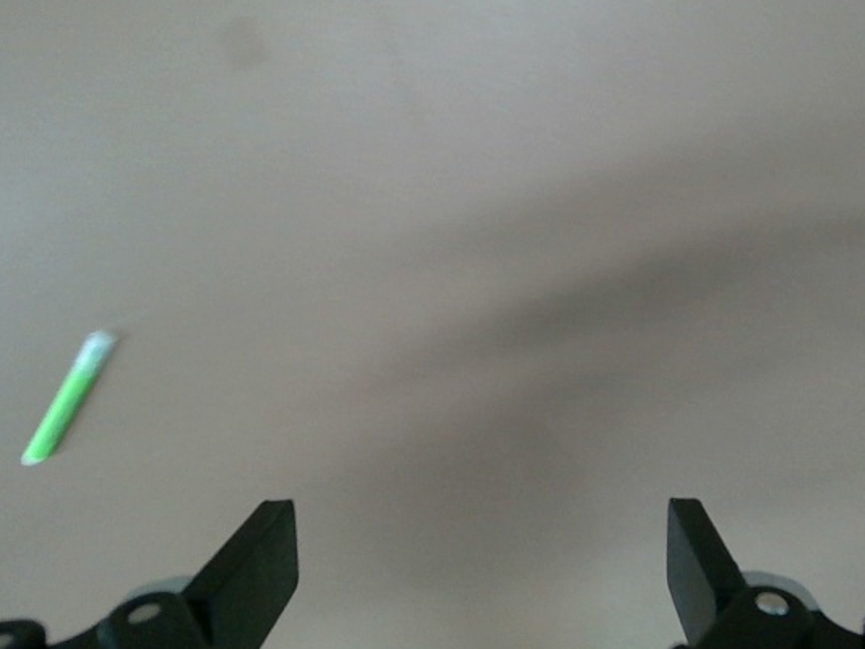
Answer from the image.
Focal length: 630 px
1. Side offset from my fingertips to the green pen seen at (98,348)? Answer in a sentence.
The left-right offset of the green pen with respect to the end effector is 31.7 cm to the left.
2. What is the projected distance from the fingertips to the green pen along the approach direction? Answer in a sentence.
The fingertips would draw even with the green pen after a forward move of 31.4 cm.
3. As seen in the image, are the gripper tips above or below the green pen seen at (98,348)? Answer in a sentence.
The gripper tips appear below the green pen seen at (98,348) in the image.
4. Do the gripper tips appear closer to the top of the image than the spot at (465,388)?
No.
